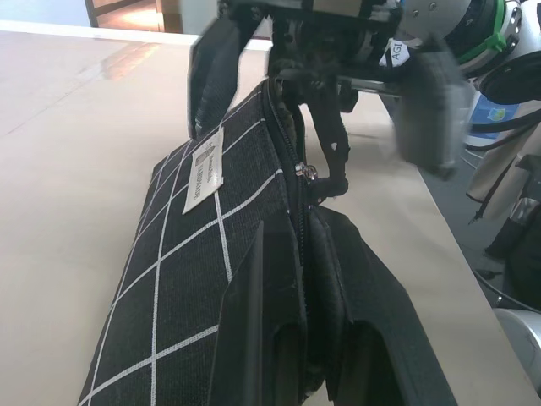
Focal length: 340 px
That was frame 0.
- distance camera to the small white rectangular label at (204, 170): 7 inches
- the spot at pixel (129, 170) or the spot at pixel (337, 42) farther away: the spot at pixel (129, 170)
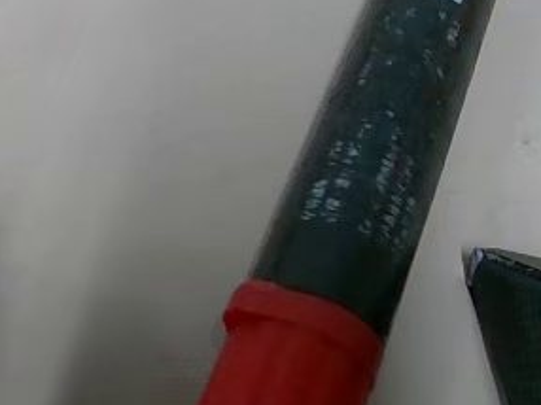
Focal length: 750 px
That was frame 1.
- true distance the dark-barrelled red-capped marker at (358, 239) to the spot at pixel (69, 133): 2 inches
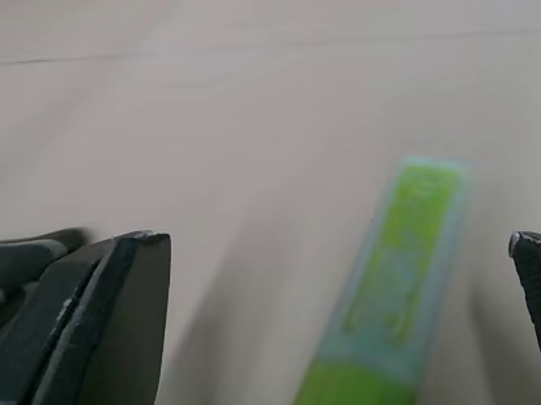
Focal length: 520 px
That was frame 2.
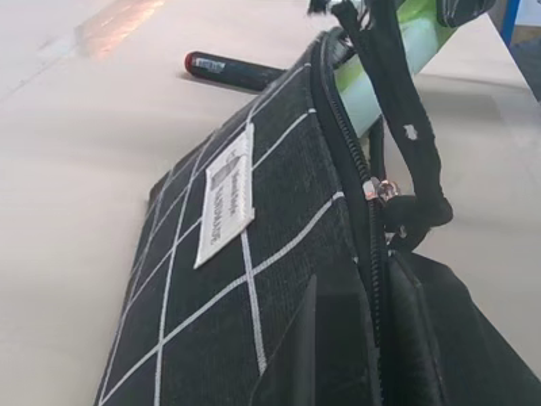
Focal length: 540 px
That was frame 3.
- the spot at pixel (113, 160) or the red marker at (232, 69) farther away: the red marker at (232, 69)
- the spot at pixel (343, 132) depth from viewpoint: 6 inches
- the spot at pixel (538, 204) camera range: 11 inches
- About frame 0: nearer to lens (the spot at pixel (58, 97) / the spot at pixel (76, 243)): the spot at pixel (76, 243)
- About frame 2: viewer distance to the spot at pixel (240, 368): 5 inches
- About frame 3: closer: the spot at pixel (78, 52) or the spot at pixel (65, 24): the spot at pixel (78, 52)
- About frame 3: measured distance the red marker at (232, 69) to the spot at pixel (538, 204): 9 inches
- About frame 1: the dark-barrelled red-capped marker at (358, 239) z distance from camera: 4 inches
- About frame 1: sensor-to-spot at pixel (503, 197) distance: 4 inches
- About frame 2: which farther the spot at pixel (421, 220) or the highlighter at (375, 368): the spot at pixel (421, 220)
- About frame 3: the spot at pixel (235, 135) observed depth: 9 inches
